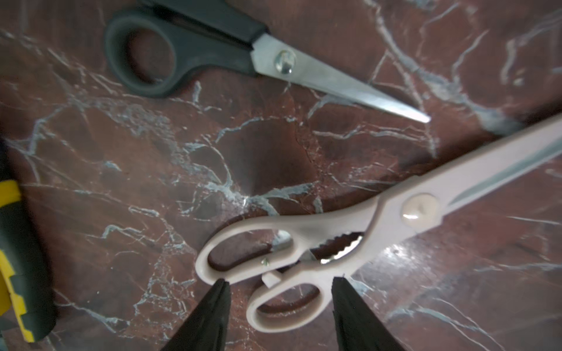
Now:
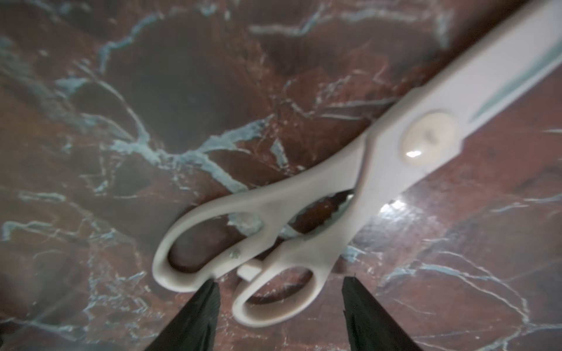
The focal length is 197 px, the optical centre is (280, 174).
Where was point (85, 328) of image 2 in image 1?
[128, 322]
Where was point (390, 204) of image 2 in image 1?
[394, 252]
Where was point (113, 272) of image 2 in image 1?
[171, 275]
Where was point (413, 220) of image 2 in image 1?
[412, 268]
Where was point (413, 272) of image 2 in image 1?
[411, 313]
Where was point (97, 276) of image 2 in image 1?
[156, 277]
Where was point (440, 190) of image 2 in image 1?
[433, 248]
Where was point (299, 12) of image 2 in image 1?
[344, 127]
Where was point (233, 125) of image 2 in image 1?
[290, 183]
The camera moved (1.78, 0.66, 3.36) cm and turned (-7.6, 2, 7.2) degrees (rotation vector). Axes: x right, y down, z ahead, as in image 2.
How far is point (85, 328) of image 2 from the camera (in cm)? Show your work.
Match in image 1: (128, 322)
Lens distortion: small, but non-square pixels can throw off triangulation
Estimated depth ≈ 13.0 cm
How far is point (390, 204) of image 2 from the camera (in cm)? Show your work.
Match in image 1: (394, 252)
Lens distortion: small
With the camera's turn undone = (394, 252) rotated by (7.6, -2, -7.2) degrees = (388, 209)
Parallax in y = 209 - 204 = 5 px, too small to triangulate
Estimated depth ≈ 8.2 cm
